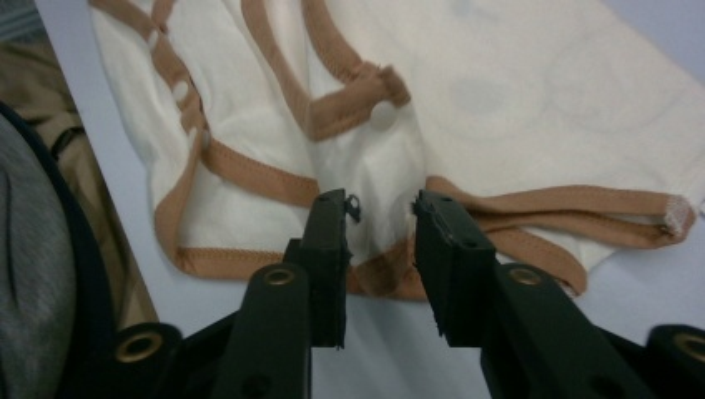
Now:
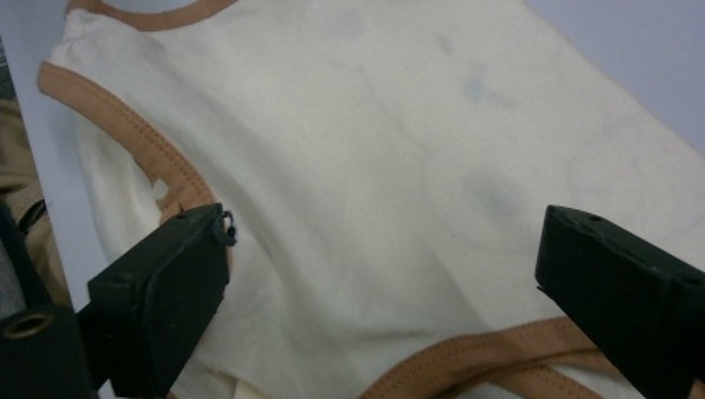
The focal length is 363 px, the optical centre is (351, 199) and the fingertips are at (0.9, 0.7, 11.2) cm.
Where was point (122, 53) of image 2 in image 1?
out of view
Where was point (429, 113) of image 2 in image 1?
[420, 27]
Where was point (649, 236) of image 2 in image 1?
[616, 127]
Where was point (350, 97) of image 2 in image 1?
[347, 14]
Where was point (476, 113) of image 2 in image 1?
[462, 26]
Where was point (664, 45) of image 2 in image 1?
out of view
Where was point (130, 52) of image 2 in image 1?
out of view
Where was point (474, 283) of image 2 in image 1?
[458, 164]
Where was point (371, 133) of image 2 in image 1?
[367, 45]
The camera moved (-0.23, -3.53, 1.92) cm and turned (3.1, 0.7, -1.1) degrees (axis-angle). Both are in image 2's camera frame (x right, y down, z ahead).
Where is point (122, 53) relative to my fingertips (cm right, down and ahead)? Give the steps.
Match in image 1: out of view, so can't triangulate
Estimated depth ≈ 15.7 cm
Right of the camera ≈ -10.1 cm
Down from the camera ≈ -6.4 cm
From the fingertips = (right, down, depth) − fingertips = (-10.1, -6.4, 15.7) − (0.9, 0.7, 11.2) = (-11.0, -7.1, 4.5) cm
Between the fingers? no
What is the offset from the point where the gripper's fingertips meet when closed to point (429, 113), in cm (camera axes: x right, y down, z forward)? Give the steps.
Match in image 1: (420, 27)
Lens distortion: small
With the camera's turn undone = (420, 27) rotated by (-3.1, -0.7, 1.1) degrees = (417, 52)
Shift in y = 52 − 113 = -61 px
Pixels from centre = 52 − 199 = -147 px
Depth = (focal length × move down − pixels from centre × move ahead) ÷ shift = (363 × (-3.53) − (-147) × 1.92) ÷ (-61) = (-1281.39 − (-282.24)) ÷ (-61) = -999.15 ÷ (-61) = 16.4 cm
Right of the camera = (x − centre x) × depth ÷ focal length = (429 − 351) × 16.4 ÷ 363 = 3.5 cm
Down from the camera = (y − centre y) × depth ÷ focal length = (113 − 199) × 16.4 ÷ 363 = -3.9 cm
From the fingertips = (right, down, depth) − fingertips = (3.5, -3.9, 16.4) − (0.9, 0.7, 11.2) = (2.6, -4.6, 5.2) cm
Between the fingers? no
